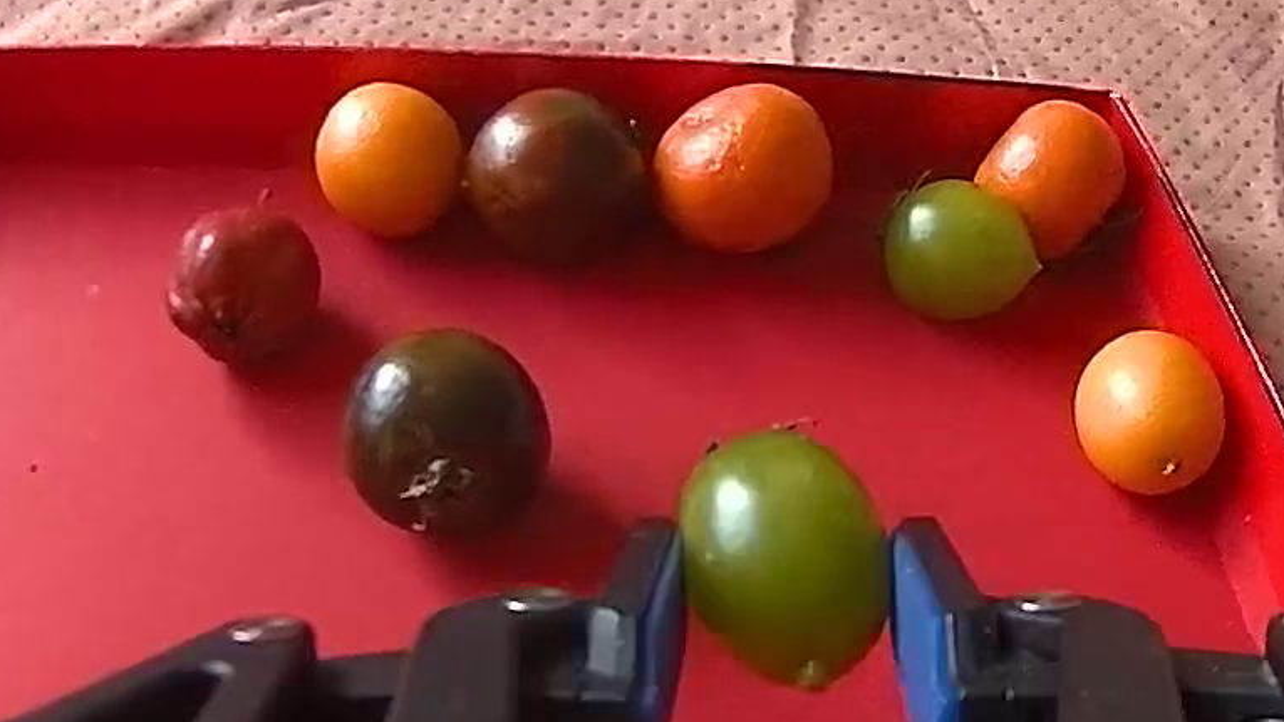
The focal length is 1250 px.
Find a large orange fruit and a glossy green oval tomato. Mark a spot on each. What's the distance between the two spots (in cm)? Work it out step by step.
Large orange fruit: pixel (745, 170), depth ≈ 26.9 cm
Glossy green oval tomato: pixel (781, 531), depth ≈ 13.6 cm
Gap in the image plane ≈ 4.8 cm
Depth gap = 26.9 - 13.6 = 13.3 cm
Total distance = sqrt(gap in the image plane^2 + depth gap^2) = sqrt(4.8^2 + 13.3^2) = 14.1 cm
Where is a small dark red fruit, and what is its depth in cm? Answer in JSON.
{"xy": [242, 297], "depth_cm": 22.8}
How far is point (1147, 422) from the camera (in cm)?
23.3
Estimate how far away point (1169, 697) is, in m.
0.084
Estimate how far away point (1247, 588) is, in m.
0.226
